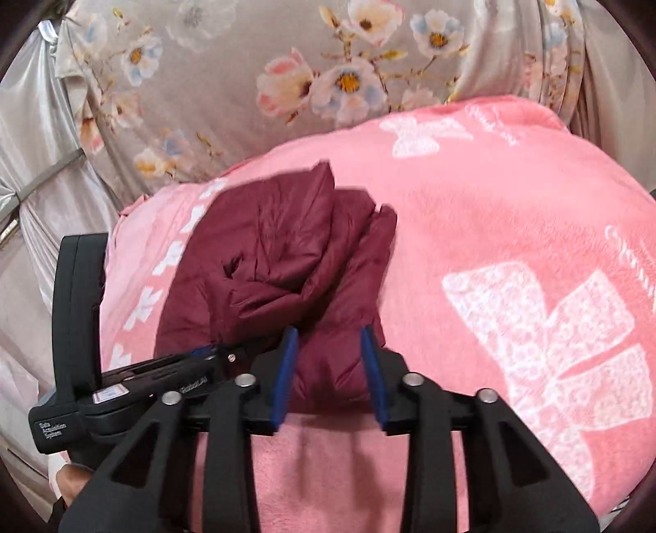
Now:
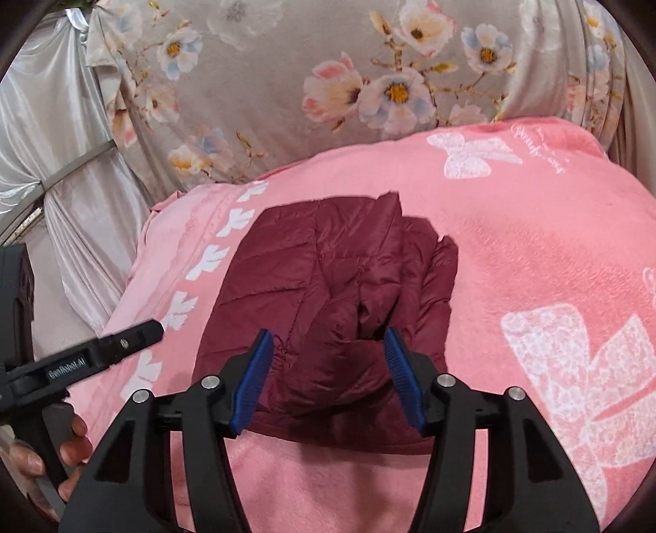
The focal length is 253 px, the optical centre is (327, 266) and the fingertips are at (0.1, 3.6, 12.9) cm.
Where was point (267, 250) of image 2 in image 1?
[215, 232]
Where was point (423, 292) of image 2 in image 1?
[354, 255]
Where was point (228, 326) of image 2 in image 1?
[182, 308]
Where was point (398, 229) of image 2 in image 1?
[327, 198]
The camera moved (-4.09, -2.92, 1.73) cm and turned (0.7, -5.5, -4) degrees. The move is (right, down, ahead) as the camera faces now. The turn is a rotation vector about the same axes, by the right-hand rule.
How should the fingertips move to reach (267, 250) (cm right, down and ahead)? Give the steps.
In image 1: (215, 232)
Lens distortion: too large to triangulate
Depth by eye ≈ 27.8 cm
Right of the camera = (x - centre x) × depth / focal length = (267 - 327) × 27.8 / 253 = -6.6 cm
Down from the camera = (y - centre y) × depth / focal length = (250 - 266) × 27.8 / 253 = -1.8 cm
From the fingertips = (right, down, depth) - fingertips = (-6.6, -1.8, 27.8) - (0.1, 3.6, 12.9) = (-6.7, -5.4, 14.9) cm
Between the fingers? no
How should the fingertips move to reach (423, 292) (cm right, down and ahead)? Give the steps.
In image 1: (354, 255)
Lens distortion: too large to triangulate
Depth by eye ≈ 22.6 cm
Right of the camera ≈ 9.1 cm
Down from the camera ≈ 2.4 cm
From the fingertips = (right, down, depth) - fingertips = (9.1, 2.4, 22.6) - (0.1, 3.6, 12.9) = (9.0, -1.2, 9.7) cm
Between the fingers? no
